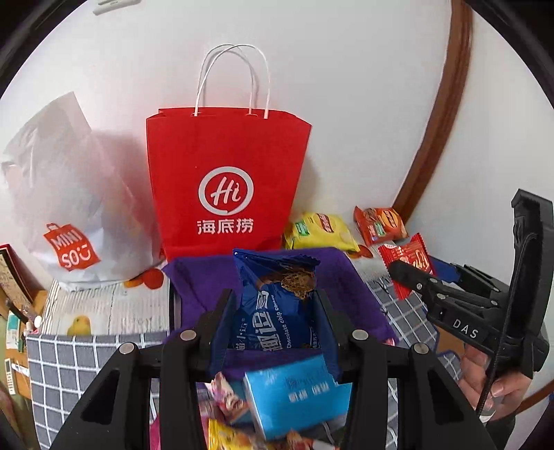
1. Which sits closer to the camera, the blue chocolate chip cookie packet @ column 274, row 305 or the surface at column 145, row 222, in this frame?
The blue chocolate chip cookie packet @ column 274, row 305.
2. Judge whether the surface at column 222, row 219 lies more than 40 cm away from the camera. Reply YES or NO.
NO.
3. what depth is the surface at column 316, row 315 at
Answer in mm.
96 mm.
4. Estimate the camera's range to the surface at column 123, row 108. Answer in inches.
9.1 in.
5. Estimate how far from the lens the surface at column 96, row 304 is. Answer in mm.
263 mm.
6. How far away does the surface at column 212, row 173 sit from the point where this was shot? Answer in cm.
28.2 cm.
